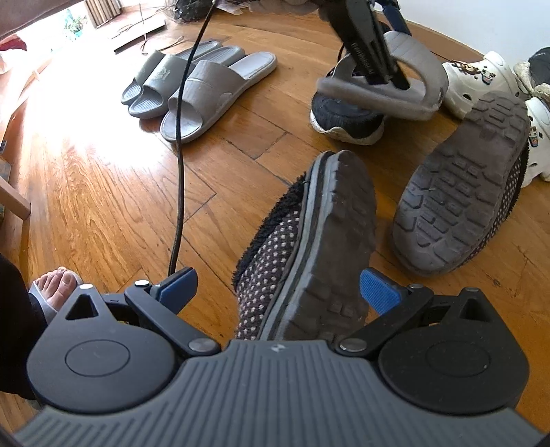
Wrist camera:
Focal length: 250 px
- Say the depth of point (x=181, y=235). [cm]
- Around 30.5cm.
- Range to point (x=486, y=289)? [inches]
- Depth: 8.2in.
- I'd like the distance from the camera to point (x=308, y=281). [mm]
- Depth: 175mm.
